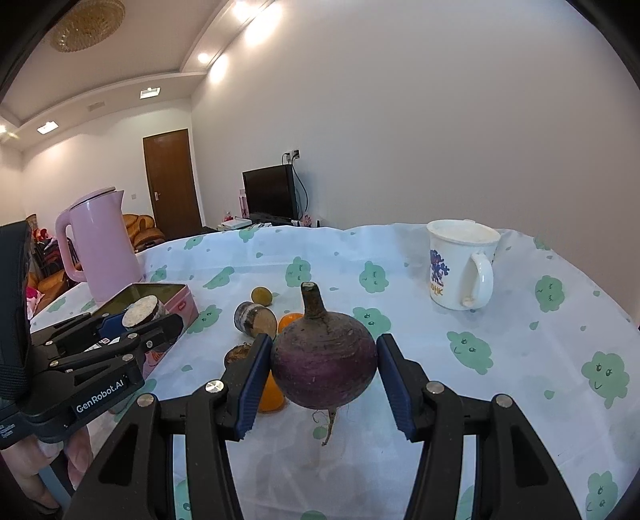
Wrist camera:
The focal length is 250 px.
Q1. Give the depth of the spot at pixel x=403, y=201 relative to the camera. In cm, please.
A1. 128.1 cm.

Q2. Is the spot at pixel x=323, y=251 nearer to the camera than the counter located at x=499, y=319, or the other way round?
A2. The counter located at x=499, y=319.

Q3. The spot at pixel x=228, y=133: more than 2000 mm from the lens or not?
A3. Yes.

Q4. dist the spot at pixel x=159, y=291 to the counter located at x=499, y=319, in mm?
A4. 485 mm.

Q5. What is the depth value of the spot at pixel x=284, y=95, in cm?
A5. 158.6 cm.

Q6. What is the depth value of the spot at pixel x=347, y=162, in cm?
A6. 144.6 cm.

